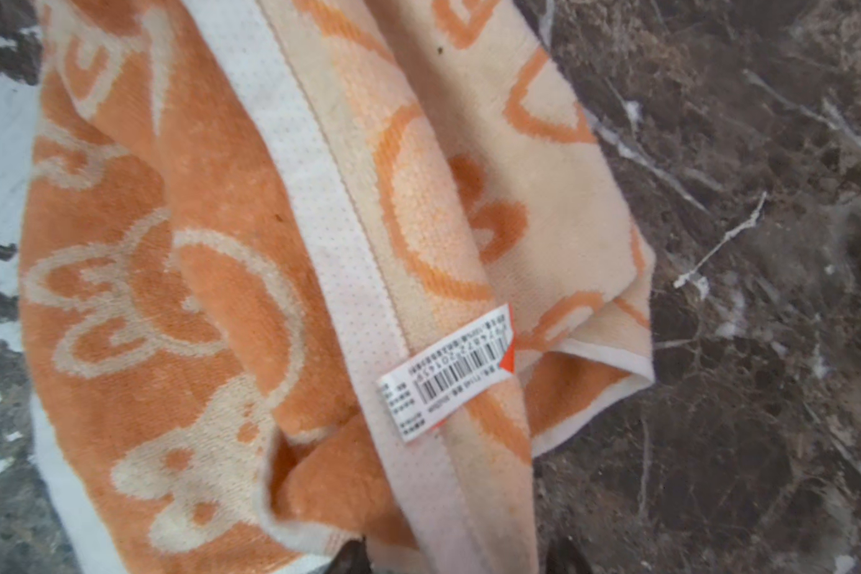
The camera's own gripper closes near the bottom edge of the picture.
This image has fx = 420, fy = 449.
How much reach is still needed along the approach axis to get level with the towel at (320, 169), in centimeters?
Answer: 3.8 centimeters forward.
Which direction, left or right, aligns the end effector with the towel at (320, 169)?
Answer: The answer is left.
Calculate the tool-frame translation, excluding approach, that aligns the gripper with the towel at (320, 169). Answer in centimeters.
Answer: Move 2.9 centimeters left and 7.4 centimeters up.
